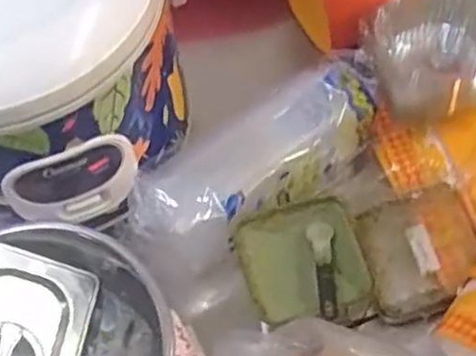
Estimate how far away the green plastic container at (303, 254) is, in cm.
59.3
